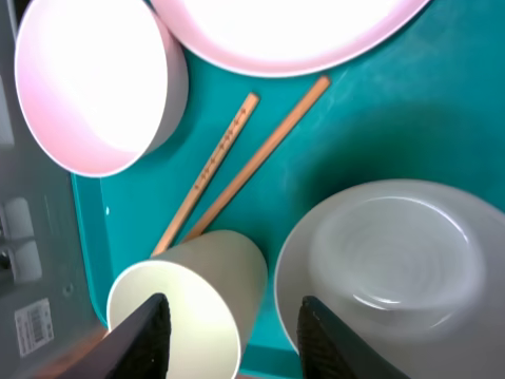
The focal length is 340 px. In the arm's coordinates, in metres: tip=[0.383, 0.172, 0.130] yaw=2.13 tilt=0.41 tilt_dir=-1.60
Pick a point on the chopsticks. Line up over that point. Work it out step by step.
Chopsticks: pixel (252, 165)
Going straight down, the gripper lands at: (305, 202)
Error right in the picture ≈ -0.033 m
Error up in the picture ≈ 0.022 m
Picture right, in the arm's axes = (cos(yaw), sin(yaw)) = (cos(2.13), sin(2.13)) = (-0.531, 0.848)
Picture up, in the arm's axes = (-sin(yaw), cos(yaw)) = (-0.848, -0.531)
Move = error right · picture right + error up · picture up = -0.033 · (-0.531, 0.848) + 0.022 · (-0.848, -0.531) = (-0.001, -0.040) m
Target = tip + move = (0.383, 0.172) + (-0.001, -0.040) = (0.382, 0.132) m
Distance to move = √((-0.001)² + (-0.040)²) = 0.040 m
Lined up already (within 0.02 m)? 0.040 ≥ 0.02, so no
